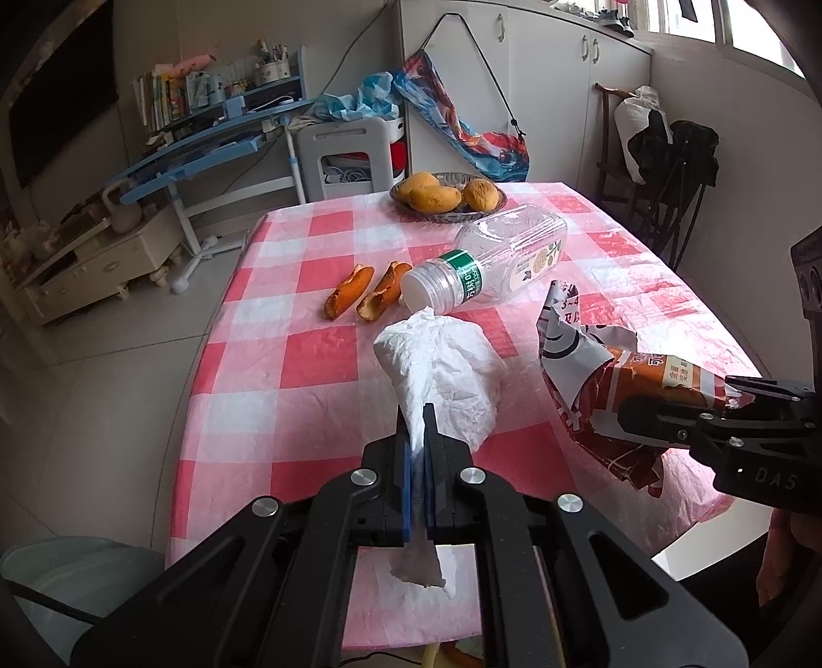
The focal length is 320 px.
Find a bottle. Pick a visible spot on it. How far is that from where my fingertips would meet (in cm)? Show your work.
Where the fingertips would meet: at (408, 416), depth ~ 13.1 cm
Bottle: at (501, 251), depth ~ 21.9 cm
Forward = object depth - fingertip depth = 21.9 - 13.1 = 8.8 cm
Right of the fingertips ~ 6.7 cm
Down from the fingertips ~ -9.5 cm
Straight-line distance = sqrt(forward**2 + right**2 + down**2) = sqrt(8.8**2 + 6.7**2 + (-9.5)**2) = 14.6 cm
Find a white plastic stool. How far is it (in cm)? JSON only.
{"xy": [372, 137], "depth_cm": 93.3}
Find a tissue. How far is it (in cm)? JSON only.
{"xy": [441, 360], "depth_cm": 14.6}
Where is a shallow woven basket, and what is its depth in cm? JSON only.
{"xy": [458, 212], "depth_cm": 36.0}
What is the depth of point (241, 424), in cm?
17.9
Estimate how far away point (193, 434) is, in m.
0.170
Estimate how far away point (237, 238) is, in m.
1.309
